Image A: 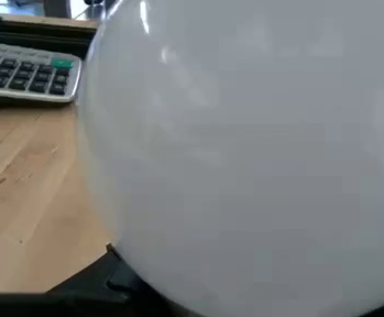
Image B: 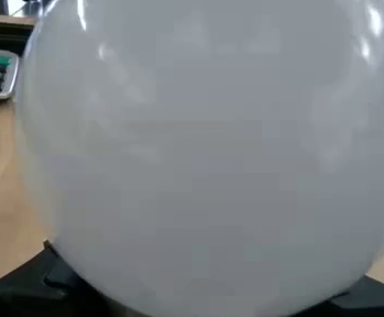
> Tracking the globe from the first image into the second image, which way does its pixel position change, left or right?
left
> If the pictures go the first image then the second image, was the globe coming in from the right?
yes
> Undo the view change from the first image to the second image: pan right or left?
left
